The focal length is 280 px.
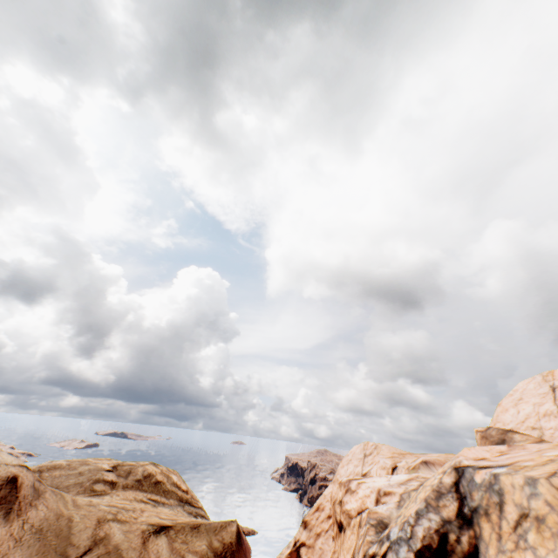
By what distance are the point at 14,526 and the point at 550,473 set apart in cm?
2124

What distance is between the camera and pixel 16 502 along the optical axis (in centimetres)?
555

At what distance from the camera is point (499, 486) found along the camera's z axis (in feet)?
50.4

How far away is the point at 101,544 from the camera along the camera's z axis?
537cm

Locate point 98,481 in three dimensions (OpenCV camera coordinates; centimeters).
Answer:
(-551, 617, 849)

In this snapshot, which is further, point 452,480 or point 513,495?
point 452,480

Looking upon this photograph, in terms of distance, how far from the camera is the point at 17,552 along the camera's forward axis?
4836 mm

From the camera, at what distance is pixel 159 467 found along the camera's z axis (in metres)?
10.1

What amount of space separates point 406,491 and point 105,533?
998 inches

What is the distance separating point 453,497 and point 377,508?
741 centimetres

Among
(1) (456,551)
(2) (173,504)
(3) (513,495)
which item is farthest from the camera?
(1) (456,551)

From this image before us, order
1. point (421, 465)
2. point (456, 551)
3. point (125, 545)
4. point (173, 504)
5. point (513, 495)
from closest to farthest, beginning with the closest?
point (125, 545), point (173, 504), point (513, 495), point (456, 551), point (421, 465)

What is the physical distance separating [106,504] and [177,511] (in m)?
2.18

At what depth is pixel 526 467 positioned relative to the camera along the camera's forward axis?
51.0 feet

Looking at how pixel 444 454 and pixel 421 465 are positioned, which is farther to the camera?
pixel 444 454

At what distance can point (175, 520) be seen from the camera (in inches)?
264

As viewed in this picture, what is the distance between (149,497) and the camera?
8438 millimetres

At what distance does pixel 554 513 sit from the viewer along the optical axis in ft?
41.3

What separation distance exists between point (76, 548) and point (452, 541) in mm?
20015

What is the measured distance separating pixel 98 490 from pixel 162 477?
1.97 metres

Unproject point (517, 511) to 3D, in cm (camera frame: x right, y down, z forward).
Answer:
(1200, 1169, 1404)

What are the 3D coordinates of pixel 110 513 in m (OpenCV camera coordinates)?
(-3.81, 5.30, 6.30)

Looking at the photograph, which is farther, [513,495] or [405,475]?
[405,475]
